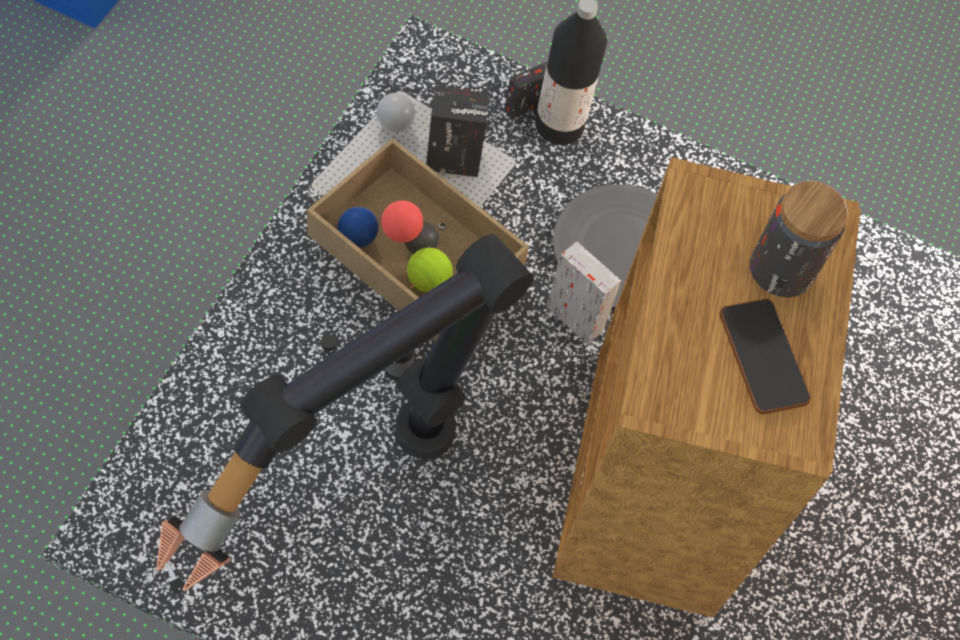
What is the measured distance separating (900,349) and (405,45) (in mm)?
1010

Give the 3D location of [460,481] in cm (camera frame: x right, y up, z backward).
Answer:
(-3.0, -24.5, -210.6)

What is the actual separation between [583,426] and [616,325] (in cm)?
20.7

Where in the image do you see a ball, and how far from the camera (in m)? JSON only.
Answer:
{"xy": [402, 221], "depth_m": 2.186}

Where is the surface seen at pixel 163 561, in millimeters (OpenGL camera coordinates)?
(-426, -325, -1873)

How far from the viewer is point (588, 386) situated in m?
2.204

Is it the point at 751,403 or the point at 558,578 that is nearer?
the point at 751,403

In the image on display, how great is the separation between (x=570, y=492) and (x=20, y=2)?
227.1cm

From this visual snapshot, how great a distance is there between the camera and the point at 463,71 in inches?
97.71

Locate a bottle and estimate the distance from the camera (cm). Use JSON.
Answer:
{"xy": [571, 75], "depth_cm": 225.8}

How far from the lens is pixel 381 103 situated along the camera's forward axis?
236.2 cm

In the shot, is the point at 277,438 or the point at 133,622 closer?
the point at 277,438

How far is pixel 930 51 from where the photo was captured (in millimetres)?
3812

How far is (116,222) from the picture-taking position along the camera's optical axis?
10.864ft

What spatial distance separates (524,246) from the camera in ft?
7.309

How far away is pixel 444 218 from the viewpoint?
232.5 centimetres

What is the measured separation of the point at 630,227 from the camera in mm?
2351

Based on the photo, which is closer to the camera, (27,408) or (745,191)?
(745,191)

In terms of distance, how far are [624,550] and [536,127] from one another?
85.1cm
